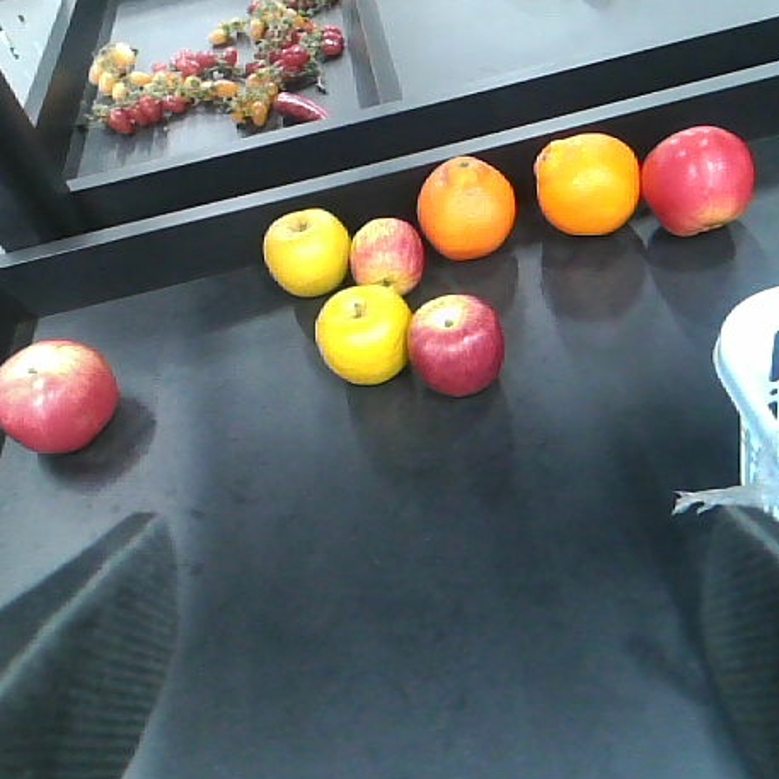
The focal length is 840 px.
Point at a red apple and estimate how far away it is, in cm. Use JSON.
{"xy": [51, 391], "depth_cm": 66.2}
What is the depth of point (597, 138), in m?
0.747
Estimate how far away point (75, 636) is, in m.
0.085
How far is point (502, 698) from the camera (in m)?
0.509
